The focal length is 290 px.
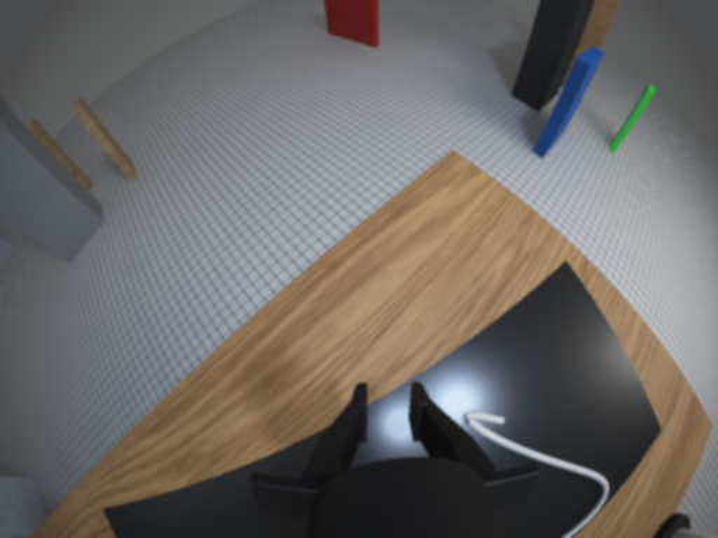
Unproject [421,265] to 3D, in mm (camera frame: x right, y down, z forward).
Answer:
(58, -3, 269)

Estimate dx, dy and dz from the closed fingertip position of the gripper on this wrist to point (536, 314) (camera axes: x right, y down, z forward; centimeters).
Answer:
(15.2, -3.1, 8.8)

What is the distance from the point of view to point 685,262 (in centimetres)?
91.5

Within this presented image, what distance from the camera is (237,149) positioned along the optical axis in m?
1.305

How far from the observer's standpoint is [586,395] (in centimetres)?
20.4

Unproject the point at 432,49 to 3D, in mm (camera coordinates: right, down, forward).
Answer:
(541, -1612, 1683)

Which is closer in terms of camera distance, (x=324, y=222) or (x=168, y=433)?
(x=168, y=433)

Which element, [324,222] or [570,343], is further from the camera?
[324,222]

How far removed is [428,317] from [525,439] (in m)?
0.145

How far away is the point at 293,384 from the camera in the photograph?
0.231 metres

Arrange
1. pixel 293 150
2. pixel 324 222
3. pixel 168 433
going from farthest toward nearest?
pixel 293 150 → pixel 324 222 → pixel 168 433

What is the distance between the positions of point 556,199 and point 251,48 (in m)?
2.527

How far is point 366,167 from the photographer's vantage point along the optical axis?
1.193 m

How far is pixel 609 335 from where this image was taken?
0.224m

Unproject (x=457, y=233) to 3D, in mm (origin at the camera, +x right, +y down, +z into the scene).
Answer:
(99, -36, 281)

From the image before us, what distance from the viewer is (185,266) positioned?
1.048 m

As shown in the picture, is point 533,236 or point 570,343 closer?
point 570,343

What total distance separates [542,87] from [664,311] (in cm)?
135.6

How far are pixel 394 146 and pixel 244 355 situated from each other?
3.971 ft

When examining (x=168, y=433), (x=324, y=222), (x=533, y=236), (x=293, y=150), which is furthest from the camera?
(x=293, y=150)

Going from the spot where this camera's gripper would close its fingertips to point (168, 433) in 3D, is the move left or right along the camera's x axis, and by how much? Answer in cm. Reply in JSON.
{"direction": "left", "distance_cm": 20.1}

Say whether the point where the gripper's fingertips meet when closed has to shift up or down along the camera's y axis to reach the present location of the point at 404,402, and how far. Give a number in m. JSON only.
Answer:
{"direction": "down", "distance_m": 0.034}

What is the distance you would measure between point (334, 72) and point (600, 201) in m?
1.708

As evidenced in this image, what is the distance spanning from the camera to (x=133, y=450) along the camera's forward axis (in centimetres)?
20.0

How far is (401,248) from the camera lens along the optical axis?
27.7 centimetres

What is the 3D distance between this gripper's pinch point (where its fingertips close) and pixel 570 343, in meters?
0.202

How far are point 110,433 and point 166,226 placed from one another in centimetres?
97.1
